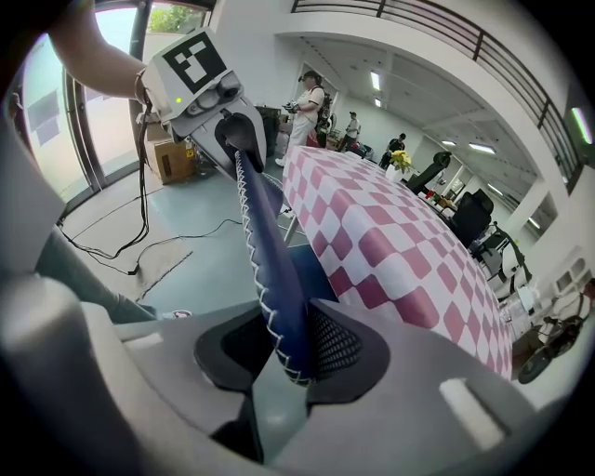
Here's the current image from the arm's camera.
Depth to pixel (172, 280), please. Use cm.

69.1

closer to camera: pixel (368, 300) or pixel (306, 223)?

pixel (368, 300)

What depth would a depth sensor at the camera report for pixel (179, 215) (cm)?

103.9

